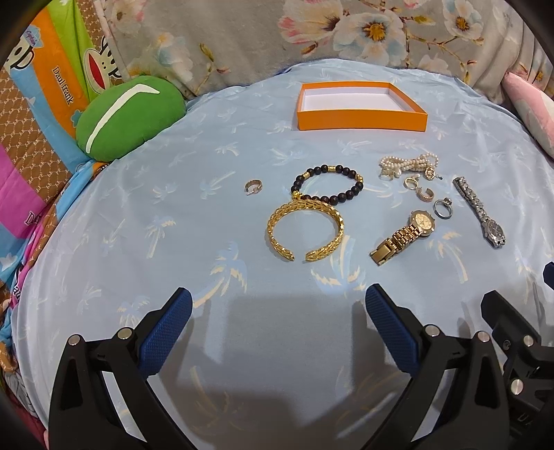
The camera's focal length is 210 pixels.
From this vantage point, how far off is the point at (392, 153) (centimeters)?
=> It's roughly 22.0 centimeters from the lens.
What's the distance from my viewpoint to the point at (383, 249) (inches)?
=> Maybe 5.3 inches.
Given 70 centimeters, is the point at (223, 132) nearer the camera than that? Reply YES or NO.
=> YES
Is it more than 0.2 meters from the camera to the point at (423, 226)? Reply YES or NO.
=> NO
